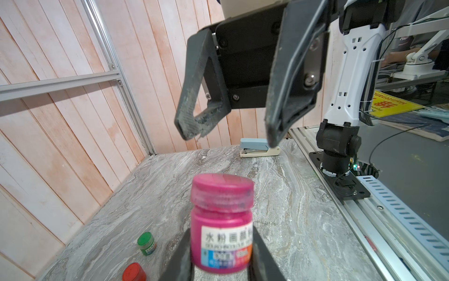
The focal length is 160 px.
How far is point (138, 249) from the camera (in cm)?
37.6
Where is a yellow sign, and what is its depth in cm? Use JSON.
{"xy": [387, 105], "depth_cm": 70.1}
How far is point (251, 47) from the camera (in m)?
0.121
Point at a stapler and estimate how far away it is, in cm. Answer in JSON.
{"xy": [255, 147], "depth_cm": 56.9}
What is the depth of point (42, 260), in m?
0.392
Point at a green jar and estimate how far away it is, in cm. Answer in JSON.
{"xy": [145, 241], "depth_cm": 35.0}
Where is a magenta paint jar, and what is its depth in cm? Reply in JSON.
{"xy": [217, 259], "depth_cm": 6.7}
